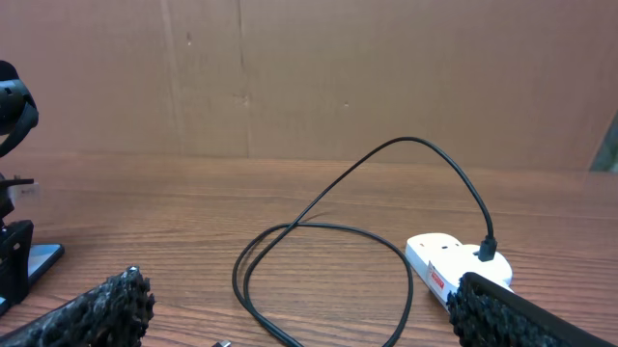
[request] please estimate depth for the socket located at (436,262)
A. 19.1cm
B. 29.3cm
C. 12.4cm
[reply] B
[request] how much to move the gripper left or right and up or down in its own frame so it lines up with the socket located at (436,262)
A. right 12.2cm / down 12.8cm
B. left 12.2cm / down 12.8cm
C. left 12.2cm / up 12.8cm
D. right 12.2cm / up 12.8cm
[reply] A
